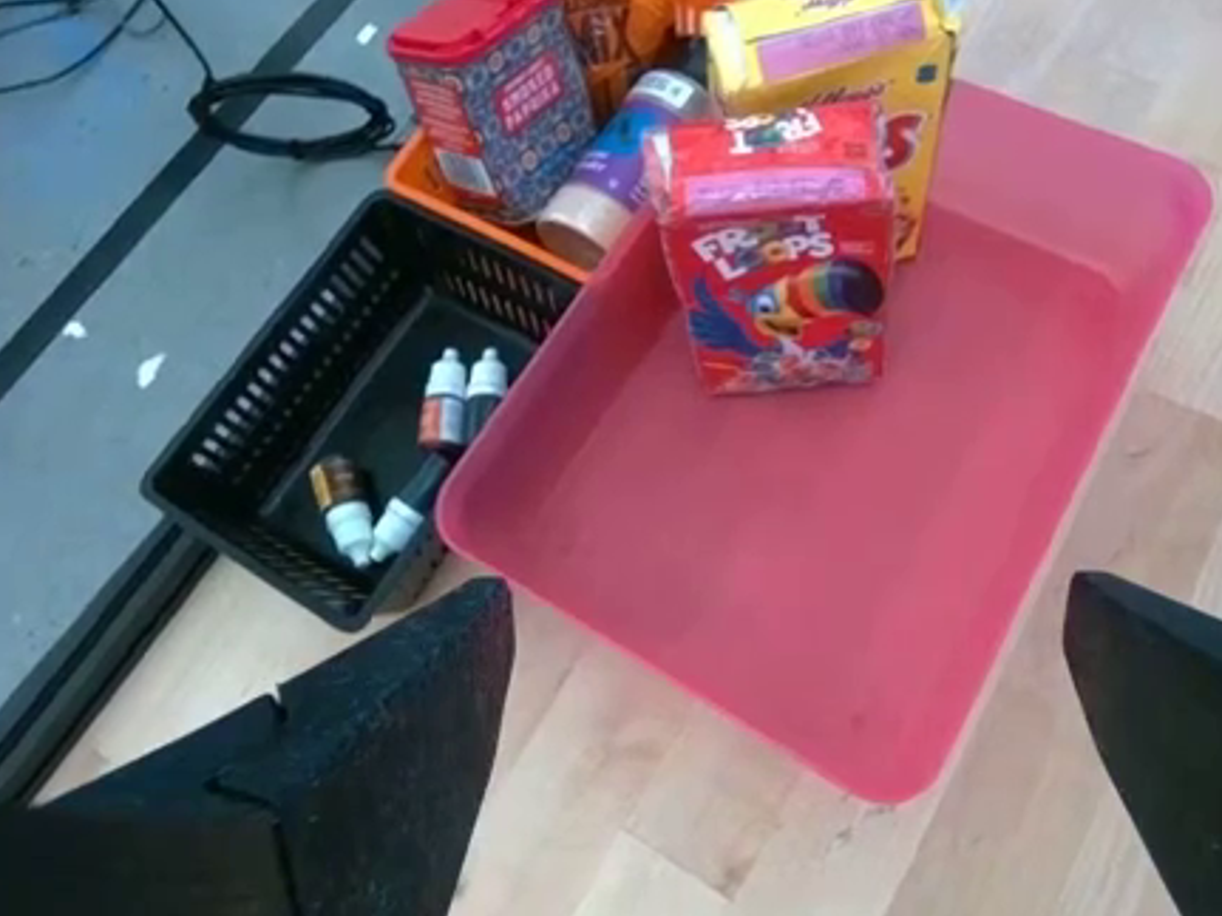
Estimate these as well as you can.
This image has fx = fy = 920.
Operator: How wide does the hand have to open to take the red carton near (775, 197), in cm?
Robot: It measures about 7.1 centimeters.
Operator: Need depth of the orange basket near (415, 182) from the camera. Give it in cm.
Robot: Roughly 38.7 centimeters from the viewpoint.
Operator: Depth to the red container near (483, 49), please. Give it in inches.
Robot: Estimated at 13.6 inches.
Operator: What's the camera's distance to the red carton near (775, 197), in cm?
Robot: Estimated at 27.3 centimeters.
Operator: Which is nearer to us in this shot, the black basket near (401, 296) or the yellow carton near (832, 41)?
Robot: Closer: the yellow carton
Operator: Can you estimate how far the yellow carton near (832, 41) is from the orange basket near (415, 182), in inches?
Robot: About 7.5 inches, straight-line.
